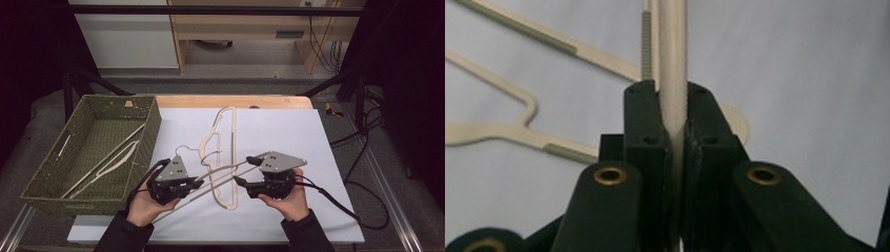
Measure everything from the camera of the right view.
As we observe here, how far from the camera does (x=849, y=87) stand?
0.938ft

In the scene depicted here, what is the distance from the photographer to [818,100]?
0.280m

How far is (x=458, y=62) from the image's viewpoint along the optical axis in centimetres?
27.9

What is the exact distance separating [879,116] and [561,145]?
21.1 centimetres

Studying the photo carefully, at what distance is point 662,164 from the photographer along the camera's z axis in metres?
0.080

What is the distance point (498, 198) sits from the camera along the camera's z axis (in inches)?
9.28

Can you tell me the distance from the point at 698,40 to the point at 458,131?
0.186 m

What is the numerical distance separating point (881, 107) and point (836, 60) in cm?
4.4

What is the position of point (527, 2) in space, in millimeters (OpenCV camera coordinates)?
(-118, -104, 313)

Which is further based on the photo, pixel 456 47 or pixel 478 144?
pixel 456 47

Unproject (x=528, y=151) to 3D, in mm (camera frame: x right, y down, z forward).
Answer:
(-91, 17, 251)

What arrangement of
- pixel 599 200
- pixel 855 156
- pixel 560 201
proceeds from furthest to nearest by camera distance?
pixel 855 156 > pixel 560 201 > pixel 599 200

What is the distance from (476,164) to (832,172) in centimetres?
22.4

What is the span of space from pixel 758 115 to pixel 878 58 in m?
0.104

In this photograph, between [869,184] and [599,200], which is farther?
[869,184]

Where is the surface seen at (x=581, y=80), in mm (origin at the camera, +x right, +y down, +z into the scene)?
(-63, -33, 279)

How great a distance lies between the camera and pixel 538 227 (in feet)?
0.752

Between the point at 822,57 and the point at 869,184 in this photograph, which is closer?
the point at 869,184

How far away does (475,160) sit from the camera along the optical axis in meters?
0.246

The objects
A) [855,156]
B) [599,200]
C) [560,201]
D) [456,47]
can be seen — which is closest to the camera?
[599,200]

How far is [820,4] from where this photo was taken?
32.3 centimetres

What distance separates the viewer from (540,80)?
0.911ft

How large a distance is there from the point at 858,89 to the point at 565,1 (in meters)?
0.233
